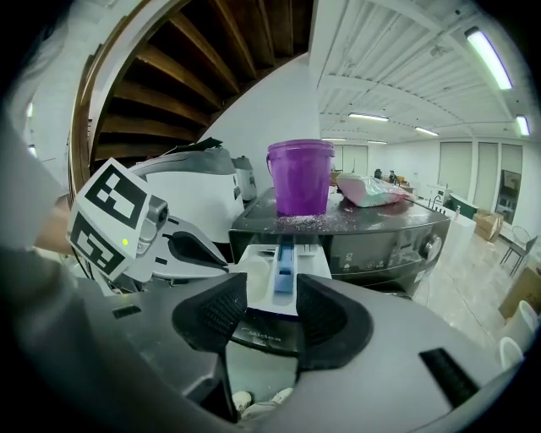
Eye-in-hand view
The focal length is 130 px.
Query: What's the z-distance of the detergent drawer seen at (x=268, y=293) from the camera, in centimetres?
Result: The depth is 16.8 centimetres.
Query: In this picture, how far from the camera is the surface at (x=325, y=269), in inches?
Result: That's 7.5 inches.
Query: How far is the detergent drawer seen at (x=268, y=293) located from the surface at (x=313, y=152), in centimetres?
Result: Around 26.4 centimetres, point to point.
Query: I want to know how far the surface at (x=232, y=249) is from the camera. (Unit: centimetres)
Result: Estimated at 27.5 centimetres.
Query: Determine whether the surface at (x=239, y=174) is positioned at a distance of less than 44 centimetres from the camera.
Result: No.
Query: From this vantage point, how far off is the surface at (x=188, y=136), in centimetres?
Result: Estimated at 132.9 centimetres.
